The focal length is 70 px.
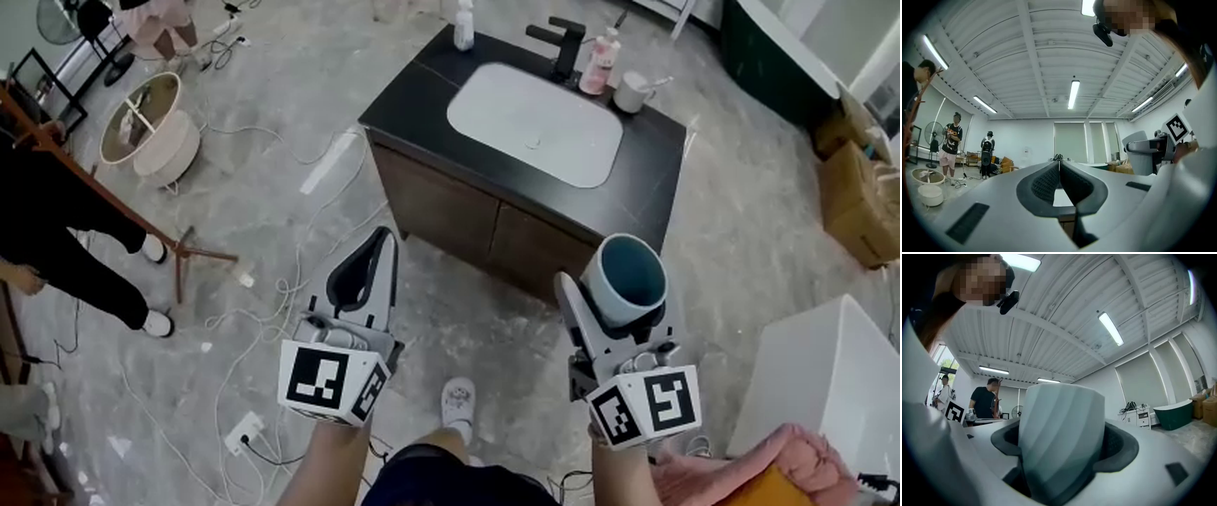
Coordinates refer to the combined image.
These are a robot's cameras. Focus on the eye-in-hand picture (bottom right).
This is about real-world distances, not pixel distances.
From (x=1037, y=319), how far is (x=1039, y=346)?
99.0 centimetres

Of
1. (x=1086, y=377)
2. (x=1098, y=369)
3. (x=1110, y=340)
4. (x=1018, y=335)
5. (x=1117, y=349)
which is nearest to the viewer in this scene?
(x=1018, y=335)

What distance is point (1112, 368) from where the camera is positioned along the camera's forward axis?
3.15 metres

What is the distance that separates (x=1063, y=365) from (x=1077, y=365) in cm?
71.1

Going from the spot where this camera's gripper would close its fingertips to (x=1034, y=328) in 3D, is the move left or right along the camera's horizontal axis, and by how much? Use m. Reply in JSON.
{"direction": "left", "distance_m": 0.686}

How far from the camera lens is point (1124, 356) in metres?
2.73

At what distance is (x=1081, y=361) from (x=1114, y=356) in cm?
157.4

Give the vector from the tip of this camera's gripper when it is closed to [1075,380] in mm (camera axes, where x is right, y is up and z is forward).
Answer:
(1008, 29, 4663)

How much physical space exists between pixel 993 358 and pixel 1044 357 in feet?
7.24

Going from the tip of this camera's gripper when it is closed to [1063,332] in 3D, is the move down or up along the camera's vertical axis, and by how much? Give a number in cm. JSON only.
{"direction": "up", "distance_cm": 130.2}

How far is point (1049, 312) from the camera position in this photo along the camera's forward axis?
4.519 ft

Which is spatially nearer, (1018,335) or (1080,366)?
(1018,335)

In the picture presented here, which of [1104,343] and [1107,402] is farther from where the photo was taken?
[1107,402]

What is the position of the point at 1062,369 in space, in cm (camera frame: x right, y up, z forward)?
(8.5, 54.3, 382.5)

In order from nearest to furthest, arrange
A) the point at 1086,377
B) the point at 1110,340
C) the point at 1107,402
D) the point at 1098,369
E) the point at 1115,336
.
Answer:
1. the point at 1115,336
2. the point at 1110,340
3. the point at 1107,402
4. the point at 1098,369
5. the point at 1086,377

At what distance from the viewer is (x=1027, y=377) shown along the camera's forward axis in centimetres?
436.5

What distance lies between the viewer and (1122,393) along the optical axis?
2.60 m

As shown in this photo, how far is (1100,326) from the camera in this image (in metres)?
1.71

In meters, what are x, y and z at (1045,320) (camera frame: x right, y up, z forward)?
(-0.372, 1.472, 1.529)

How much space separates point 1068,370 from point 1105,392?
2.19m

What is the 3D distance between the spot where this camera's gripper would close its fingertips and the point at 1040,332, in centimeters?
228.1

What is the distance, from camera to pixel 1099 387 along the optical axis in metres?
3.57

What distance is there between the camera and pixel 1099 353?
2.81m

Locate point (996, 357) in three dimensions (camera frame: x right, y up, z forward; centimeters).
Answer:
(-262.6, 93.2, 241.7)

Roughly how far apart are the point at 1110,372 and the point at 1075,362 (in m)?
1.81

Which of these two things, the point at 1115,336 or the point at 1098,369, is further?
the point at 1098,369

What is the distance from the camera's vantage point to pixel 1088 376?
424.9 centimetres
